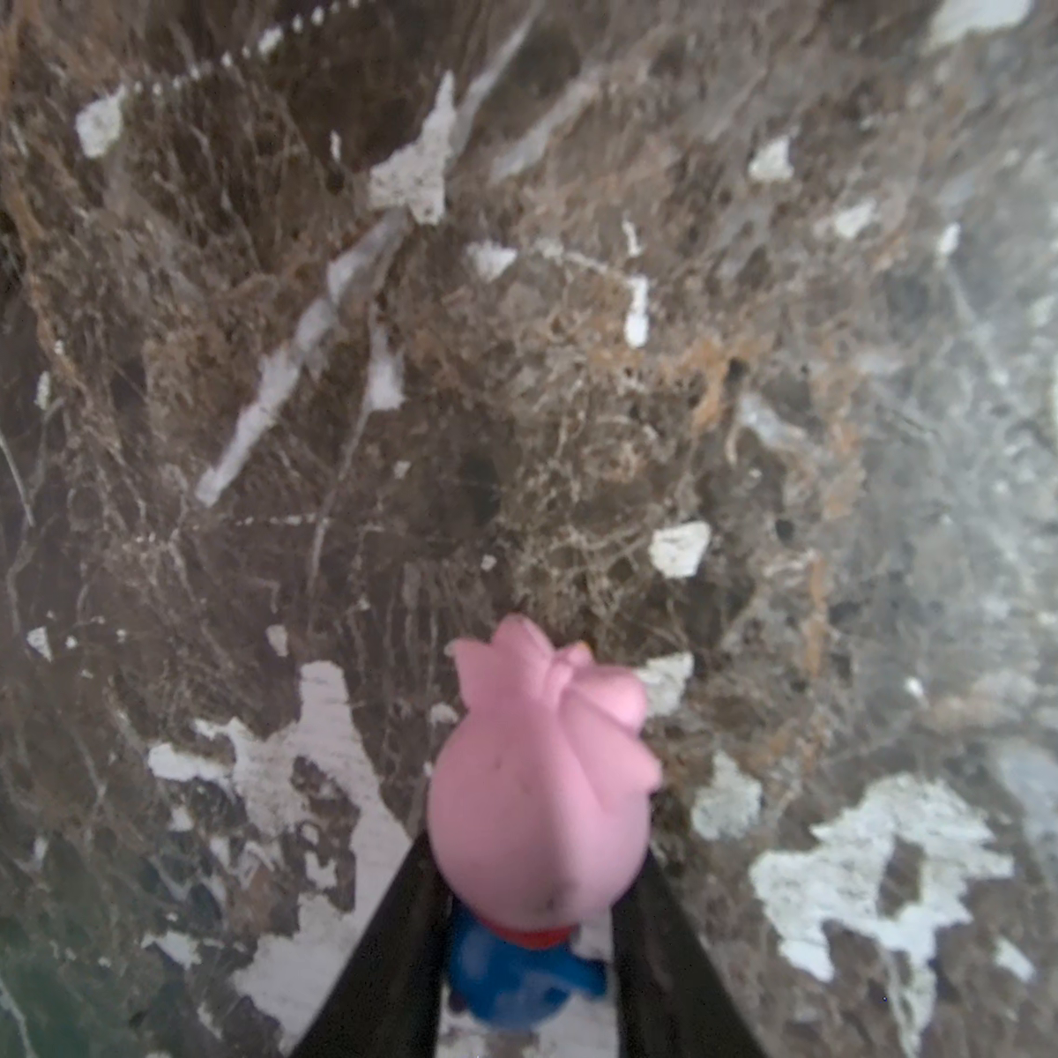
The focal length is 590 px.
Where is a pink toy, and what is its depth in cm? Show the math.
Position in the image: (531, 853)
Opposite edges: (435, 766), (648, 801)
Span in pixels = sqrt((648 - 435)^2 + (801 - 766)^2) = 216 px
True span: about 2.8 cm
Depth = focal length * true span / span in pixels = 590 * 2.8 / 216 = 7.6 cm
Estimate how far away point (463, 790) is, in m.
0.073
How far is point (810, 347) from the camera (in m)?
0.073
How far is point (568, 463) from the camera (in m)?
0.085
